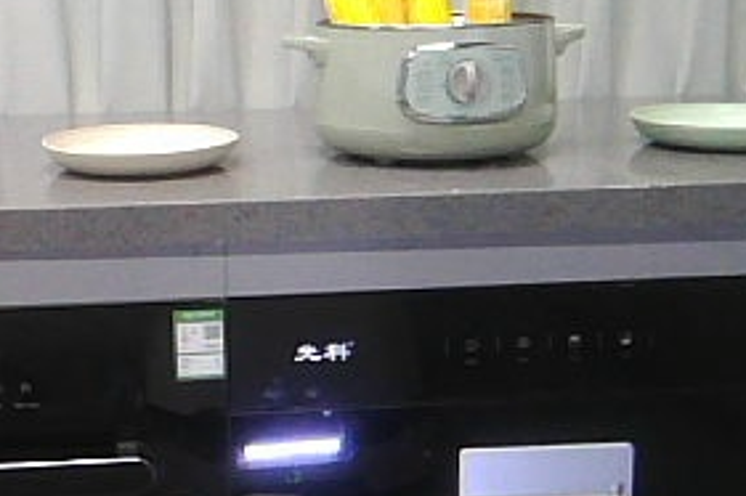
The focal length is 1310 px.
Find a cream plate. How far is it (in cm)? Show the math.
Pixel: (179, 155)
Endpoints: (46, 149), (229, 149)
Size in pixels = 229 - 46 = 183 px
Real size: about 17.2 cm
Distance = focal length * real size / size in pixels = 1310 * 17.2 / 183 = 123.1 cm
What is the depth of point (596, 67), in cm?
173.7
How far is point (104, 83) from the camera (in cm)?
170.4
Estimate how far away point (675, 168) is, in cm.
120.8
